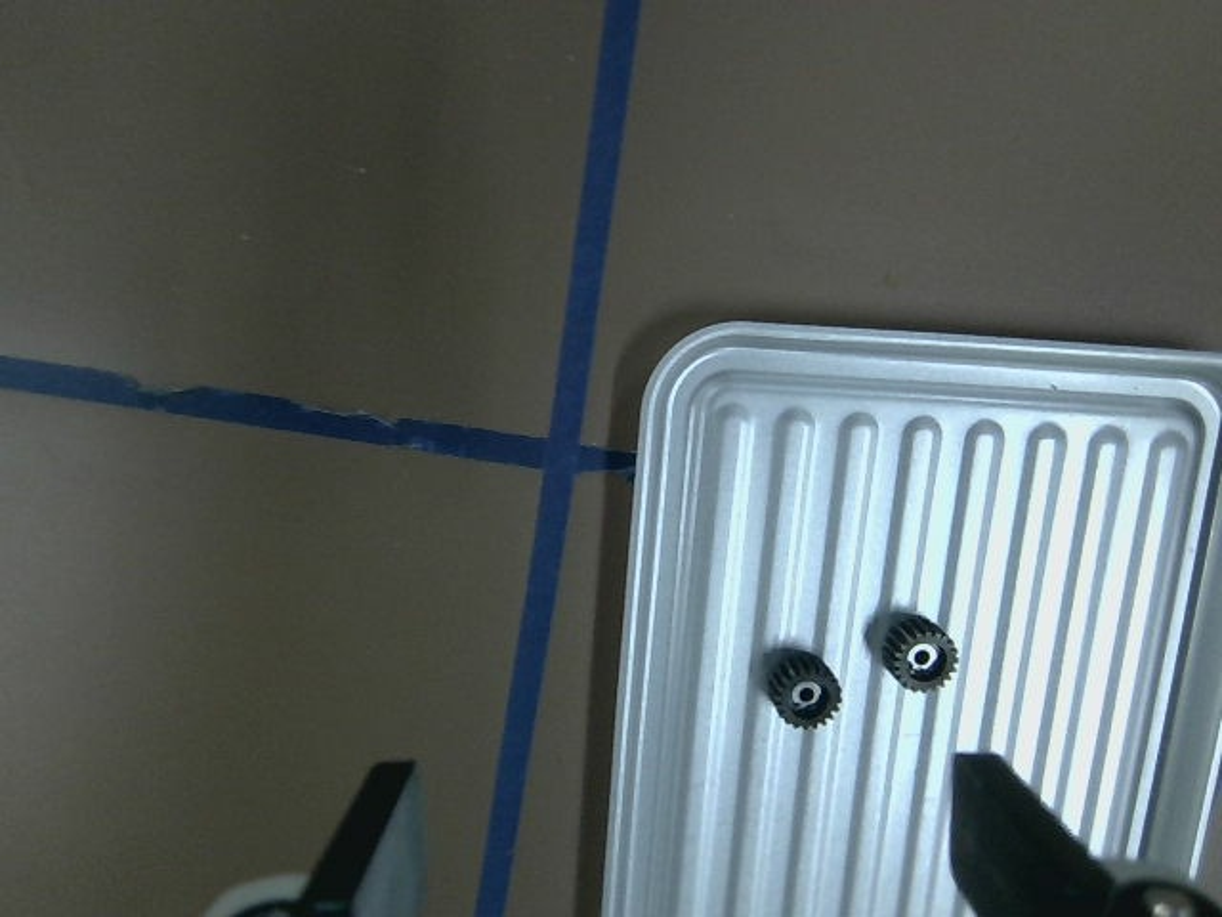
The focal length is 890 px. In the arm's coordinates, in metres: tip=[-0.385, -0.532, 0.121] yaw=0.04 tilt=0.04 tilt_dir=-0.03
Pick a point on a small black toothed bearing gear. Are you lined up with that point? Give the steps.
Small black toothed bearing gear: at (804, 688)
Where the gripper would land: (639, 600)
Error right in the image ~ 0.054 m
Error up in the image ~ -0.033 m
Image right, in the arm's axes = (cos(yaw), sin(yaw)) = (cos(0.04), sin(0.04)) = (0.999, 0.040)
Image up, in the arm's axes = (-sin(yaw), cos(yaw)) = (-0.040, 0.999)
Move = error right * image right + error up * image up = 0.054 * (0.999, 0.040) + (-0.033) * (-0.040, 0.999) = (0.055, -0.031) m
New position = tip + move = (-0.385, -0.532) + (0.055, -0.031) = (-0.330, -0.563) m
Distance to move = sqrt(0.055**2 + (-0.031)**2) = 0.063 m
Lined up (within 0.02 m)? 0.063 >= 0.02, so no
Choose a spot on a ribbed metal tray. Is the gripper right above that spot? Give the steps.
Ribbed metal tray: at (1012, 491)
Where the gripper would land: (639, 600)
Error right in the image ~ 0.120 m
Error up in the image ~ 0.029 m
Image right, in the arm's axes = (cos(yaw), sin(yaw)) = (cos(0.04), sin(0.04)) = (0.999, 0.040)
Image up, in the arm's axes = (-sin(yaw), cos(yaw)) = (-0.040, 0.999)
Move = error right * image right + error up * image up = 0.120 * (0.999, 0.040) + 0.029 * (-0.040, 0.999) = (0.119, 0.034) m
New position = tip + move = (-0.385, -0.532) + (0.119, 0.034) = (-0.266, -0.498) m
Distance to move = sqrt(0.119**2 + 0.034**2) = 0.124 m
Lined up (within 0.02 m)? 0.124 >= 0.02, so no
